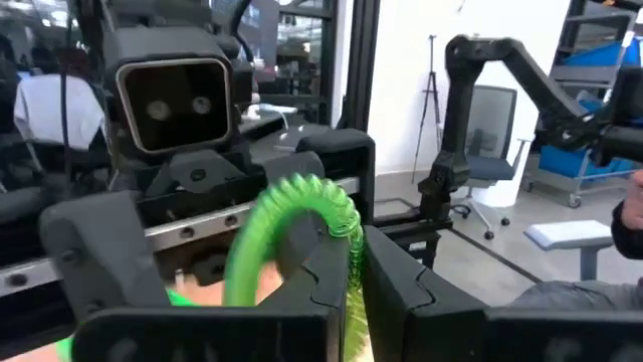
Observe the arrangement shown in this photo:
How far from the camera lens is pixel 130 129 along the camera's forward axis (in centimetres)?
15.2

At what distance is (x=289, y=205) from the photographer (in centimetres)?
10.3

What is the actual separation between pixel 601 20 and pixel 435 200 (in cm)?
322.3

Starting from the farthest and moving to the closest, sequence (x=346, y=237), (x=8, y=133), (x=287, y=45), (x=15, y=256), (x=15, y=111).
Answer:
(x=287, y=45) → (x=8, y=133) → (x=15, y=111) → (x=15, y=256) → (x=346, y=237)

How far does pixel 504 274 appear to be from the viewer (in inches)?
74.39

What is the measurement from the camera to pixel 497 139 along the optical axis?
2184mm

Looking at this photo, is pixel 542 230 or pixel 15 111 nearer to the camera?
pixel 542 230

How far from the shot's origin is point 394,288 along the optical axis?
0.219 ft

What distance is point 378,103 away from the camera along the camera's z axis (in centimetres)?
306.8

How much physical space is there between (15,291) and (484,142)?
247.4 centimetres

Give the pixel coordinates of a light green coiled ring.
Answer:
(314, 195)

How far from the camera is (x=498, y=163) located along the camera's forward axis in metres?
2.145

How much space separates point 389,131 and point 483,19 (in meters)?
1.214

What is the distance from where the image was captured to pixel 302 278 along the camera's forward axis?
0.224 feet

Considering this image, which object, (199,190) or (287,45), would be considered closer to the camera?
(199,190)

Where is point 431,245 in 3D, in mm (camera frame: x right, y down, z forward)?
(243, 140, 736)

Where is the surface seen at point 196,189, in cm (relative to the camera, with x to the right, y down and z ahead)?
(-6.4, 0.3, 16.3)

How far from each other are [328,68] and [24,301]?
318.9cm
